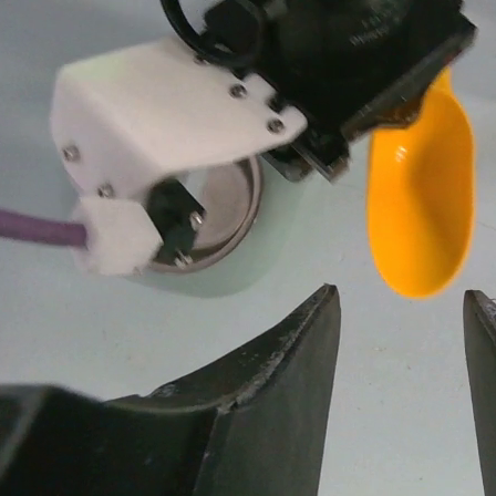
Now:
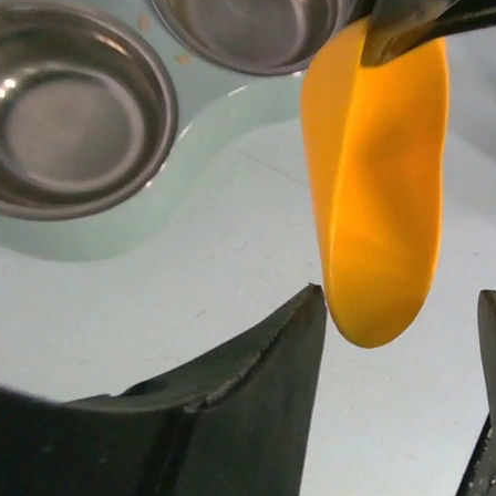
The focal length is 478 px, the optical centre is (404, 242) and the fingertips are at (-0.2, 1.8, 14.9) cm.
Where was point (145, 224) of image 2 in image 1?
[265, 255]
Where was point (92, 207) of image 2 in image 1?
[222, 252]
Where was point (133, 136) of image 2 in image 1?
[245, 189]
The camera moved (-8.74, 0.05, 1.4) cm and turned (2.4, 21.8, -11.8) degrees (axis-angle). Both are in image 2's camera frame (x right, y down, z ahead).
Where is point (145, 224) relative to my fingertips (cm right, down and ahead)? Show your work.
Match in image 1: (265, 255)
Lens distortion: small
Corrected for the turn = (265, 255) rotated by (-2.4, -21.8, 11.8) degrees = (30, 224)
Shift in x = 30 - 145 = -115 px
Pixels from centre = 30 - 404 = -374 px
Depth = (focal length * move right - pixels from centre * move ahead) / shift = (478 * (-8.74) - (-374) * 1.4) / (-115) = (-4177.72 - (-523.6)) / (-115) = -3654.12 / (-115) = 31.8 cm
Right of the camera ~ -17.4 cm
Down from the camera ~ -1.2 cm
From the fingertips = (right, down, depth) - fingertips = (-17.4, -1.2, 31.8) - (-0.2, 1.8, 14.9) = (-17.2, -3.0, 16.9) cm
Between the fingers? no
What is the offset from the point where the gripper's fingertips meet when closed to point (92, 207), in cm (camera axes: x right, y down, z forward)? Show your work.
Match in image 1: (222, 252)
Lens distortion: small
Corrected for the turn = (222, 252) rotated by (-2.4, -21.8, 11.8) degrees = (-35, 208)
Shift in x = -35 - 92 = -127 px
Pixels from centre = -35 - 404 = -439 px
Depth = (focal length * move right - pixels from centre * move ahead) / shift = (478 * (-8.74) - (-439) * 1.4) / (-127) = (-4177.72 - (-614.6)) / (-127) = -3563.12 / (-127) = 28.1 cm
Right of the camera ~ -18.6 cm
Down from the camera ~ -2.1 cm
From the fingertips = (right, down, depth) - fingertips = (-18.6, -2.1, 28.1) - (-0.2, 1.8, 14.9) = (-18.4, -3.9, 13.2) cm
Between the fingers? no
